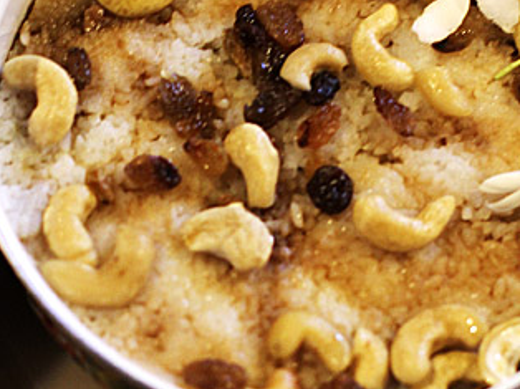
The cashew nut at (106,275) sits 44.8 cm from the camera.
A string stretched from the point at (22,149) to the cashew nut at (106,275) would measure 5.2 cm.
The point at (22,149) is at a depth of 47.4 cm.
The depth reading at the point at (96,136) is 47.4 cm.
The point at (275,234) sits 46.4 cm from the camera.
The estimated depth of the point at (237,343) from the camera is 45.2 cm.
